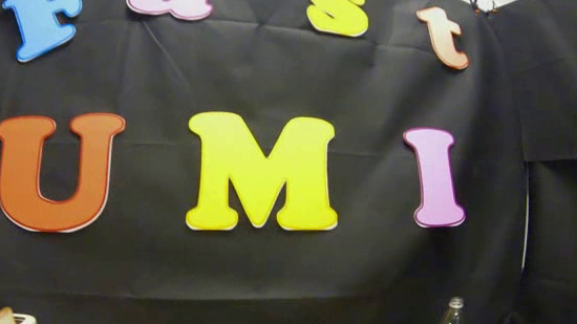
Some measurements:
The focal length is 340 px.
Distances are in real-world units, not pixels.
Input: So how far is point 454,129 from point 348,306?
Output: about 61 centimeters
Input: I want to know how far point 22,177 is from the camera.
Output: about 55 centimeters
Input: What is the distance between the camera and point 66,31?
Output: about 64 centimeters
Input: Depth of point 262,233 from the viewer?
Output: about 70 centimeters
